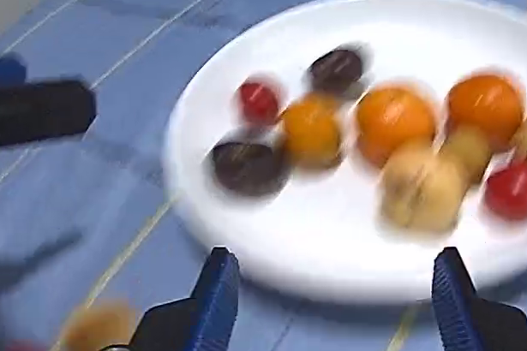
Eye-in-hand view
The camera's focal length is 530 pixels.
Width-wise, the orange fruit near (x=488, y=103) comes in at four centimetres.
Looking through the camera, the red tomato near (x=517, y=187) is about twenty-four centimetres away.
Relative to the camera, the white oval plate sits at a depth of twenty-six centimetres.
